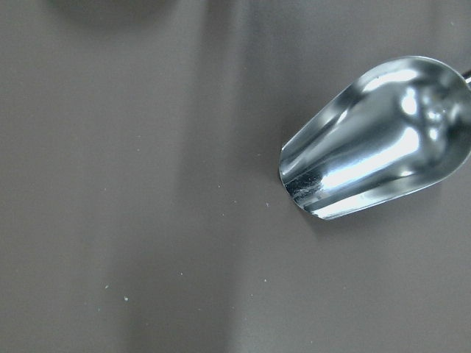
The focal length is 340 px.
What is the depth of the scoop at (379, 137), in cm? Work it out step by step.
Actual span ~ 10.2 cm
Endpoints: (359, 77), (399, 197)
Span in the image = sqrt((399 - 359)**2 + (197 - 77)**2) = 126 px
Depth = focal length * actual span / span in the image = 340 * 10.2 / 126 = 27.5 cm
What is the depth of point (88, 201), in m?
0.29
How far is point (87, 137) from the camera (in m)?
0.30
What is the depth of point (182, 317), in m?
0.28
